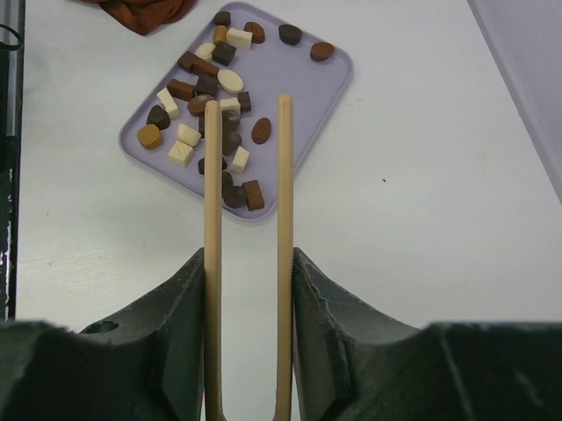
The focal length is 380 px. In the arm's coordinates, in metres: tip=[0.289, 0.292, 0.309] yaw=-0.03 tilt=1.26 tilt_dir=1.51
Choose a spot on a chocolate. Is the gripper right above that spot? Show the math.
Chocolate: pixel (222, 83)
Spot straight below the gripper: (225, 321)
Error right in the picture: about -0.014 m
Error up in the picture: about 0.308 m
Picture right, in the arm's axes = (cos(yaw), sin(yaw)) = (cos(-0.03), sin(-0.03)) = (1.000, -0.030)
Picture up, in the arm's axes = (-sin(yaw), cos(yaw)) = (0.030, 1.000)
Move = error right * picture right + error up * picture up = -0.014 * (1.000, -0.030) + 0.308 * (0.030, 1.000) = (-0.005, 0.308) m
New position = tip + move = (0.289, 0.292) + (-0.005, 0.308) = (0.284, 0.600) m
Length of the move = sqrt((-0.005)^2 + 0.308^2) = 0.308 m
Lined up (within 0.02 m)? 0.308 >= 0.02, so no
